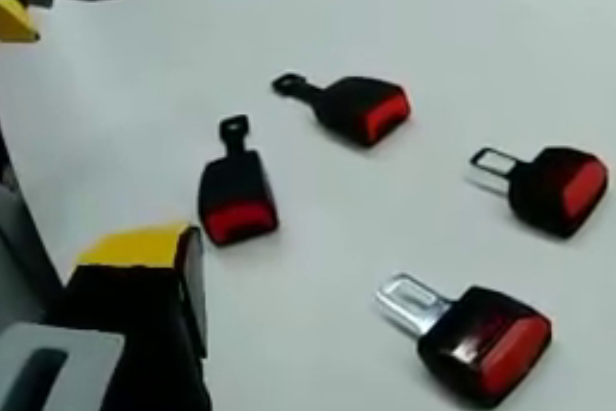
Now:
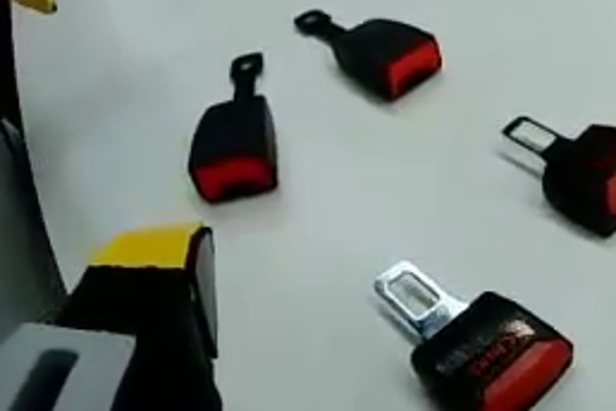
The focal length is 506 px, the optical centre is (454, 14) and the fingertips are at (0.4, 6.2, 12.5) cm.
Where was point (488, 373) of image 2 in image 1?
[483, 348]
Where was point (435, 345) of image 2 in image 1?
[434, 333]
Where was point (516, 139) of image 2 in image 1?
[482, 167]
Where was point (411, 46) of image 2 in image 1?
[383, 98]
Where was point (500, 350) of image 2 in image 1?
[490, 328]
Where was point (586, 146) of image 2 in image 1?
[541, 166]
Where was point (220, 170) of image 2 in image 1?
[225, 216]
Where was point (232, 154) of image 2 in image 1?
[234, 201]
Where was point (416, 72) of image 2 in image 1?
[389, 120]
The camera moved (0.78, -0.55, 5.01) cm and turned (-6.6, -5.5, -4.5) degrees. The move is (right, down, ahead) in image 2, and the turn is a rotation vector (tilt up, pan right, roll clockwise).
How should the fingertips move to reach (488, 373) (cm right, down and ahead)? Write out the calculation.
In image 1: (483, 348)
Lens distortion: too large to triangulate
Depth by eye ~ 14.7 cm
Right of the camera ~ 1.2 cm
Down from the camera ~ 12.9 cm
Offset = (right, down, depth) - fingertips = (1.2, 12.9, 14.7) - (0.4, 6.2, 12.5) = (0.8, 6.7, 2.2) cm
Between the fingers? no
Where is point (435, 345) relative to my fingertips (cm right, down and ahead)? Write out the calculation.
In image 1: (434, 333)
Lens distortion: large, but it has little effect on this depth
Corrected for the turn = (434, 333) rotated by (6.6, 5.5, 4.5) degrees = (461, 256)
Shift in y = 256 - 345 = -89 px
Pixels from centre = 256 - 14 = 242 px
Depth = (focal length * move down - pixels from centre * move ahead) / shift = (506 * (-0.55) - 242 * 5.01) / (-89) = (-278.3 - 1212.42) / (-89) = -1490.72 / (-89) = 16.7 cm
Right of the camera ~ -0.8 cm
Down from the camera ~ 13.0 cm
Offset = (right, down, depth) - fingertips = (-0.8, 13.0, 16.7) - (0.4, 6.2, 12.5) = (-1.2, 6.8, 4.2) cm
Between the fingers? no
